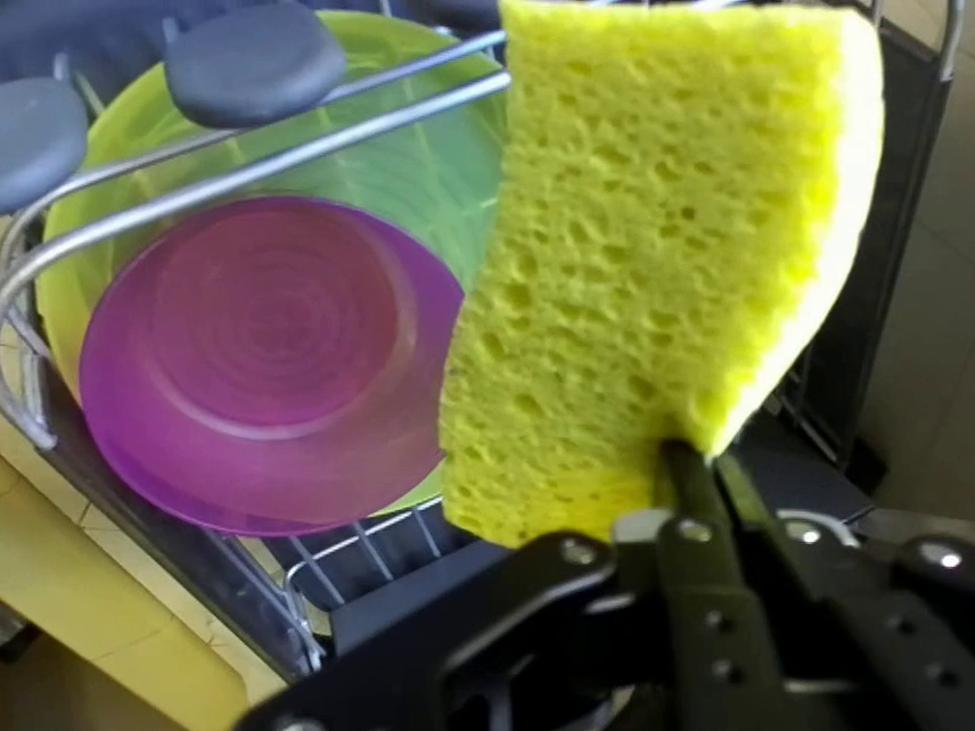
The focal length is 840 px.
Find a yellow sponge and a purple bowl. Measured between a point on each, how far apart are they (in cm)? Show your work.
Yellow sponge: at (653, 240), depth ~ 14.7 cm
Purple bowl: at (265, 342), depth ~ 29.9 cm
Difference in the image plane ~ 11.9 cm
Depth difference = 29.9 - 14.7 = 15.2 cm
Distance = sqrt(difference in the image plane**2 + depth difference**2) = sqrt(11.9**2 + 15.2**2) = 19.3 cm
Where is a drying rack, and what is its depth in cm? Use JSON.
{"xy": [254, 66], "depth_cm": 18.5}
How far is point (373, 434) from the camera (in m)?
0.319
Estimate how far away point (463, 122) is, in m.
0.291
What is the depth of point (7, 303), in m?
0.204
